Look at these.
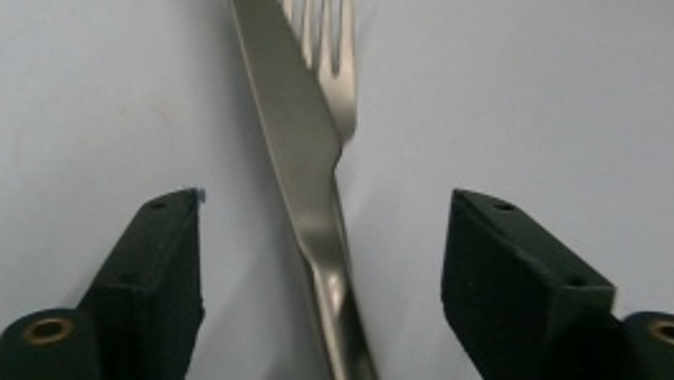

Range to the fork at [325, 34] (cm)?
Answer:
17.7
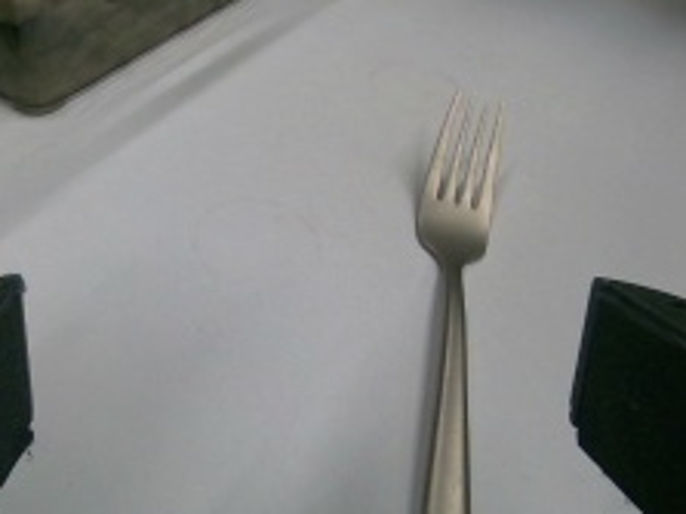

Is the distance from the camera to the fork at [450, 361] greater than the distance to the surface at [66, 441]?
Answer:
Yes.
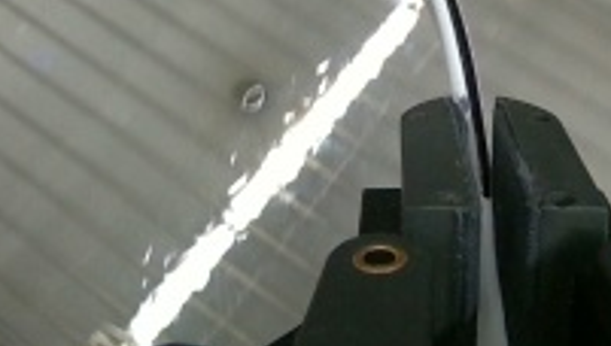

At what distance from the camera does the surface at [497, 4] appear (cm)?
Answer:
16.6
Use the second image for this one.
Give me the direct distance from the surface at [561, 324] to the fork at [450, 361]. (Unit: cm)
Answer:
4.3
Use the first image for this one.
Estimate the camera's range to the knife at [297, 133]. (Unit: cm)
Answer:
13.4
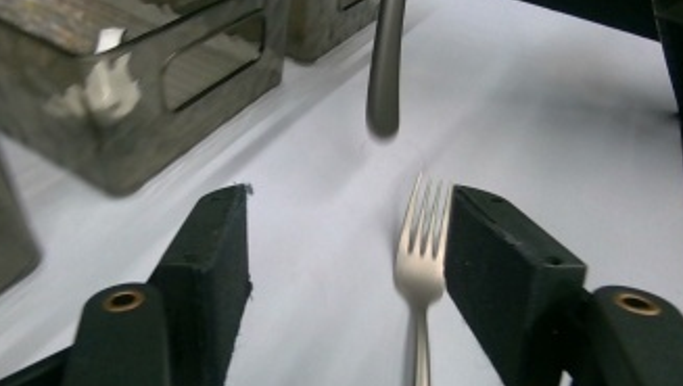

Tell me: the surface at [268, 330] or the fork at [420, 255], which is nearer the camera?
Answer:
surface at [268, 330]
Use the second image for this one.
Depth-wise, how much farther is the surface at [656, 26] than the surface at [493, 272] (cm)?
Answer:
16.4
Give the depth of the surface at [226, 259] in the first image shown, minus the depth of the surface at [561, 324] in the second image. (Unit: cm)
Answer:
-8.2
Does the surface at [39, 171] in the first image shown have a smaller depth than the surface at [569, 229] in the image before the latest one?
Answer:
No.
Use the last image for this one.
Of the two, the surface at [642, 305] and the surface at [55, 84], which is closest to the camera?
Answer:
surface at [642, 305]
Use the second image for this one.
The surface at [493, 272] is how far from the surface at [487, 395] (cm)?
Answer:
4.9
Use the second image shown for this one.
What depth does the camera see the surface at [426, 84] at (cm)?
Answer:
29.5
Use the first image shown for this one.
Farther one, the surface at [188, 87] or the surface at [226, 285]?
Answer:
surface at [188, 87]
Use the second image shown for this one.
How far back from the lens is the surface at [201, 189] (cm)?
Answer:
21.8
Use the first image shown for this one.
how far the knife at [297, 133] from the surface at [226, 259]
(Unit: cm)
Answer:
3.5
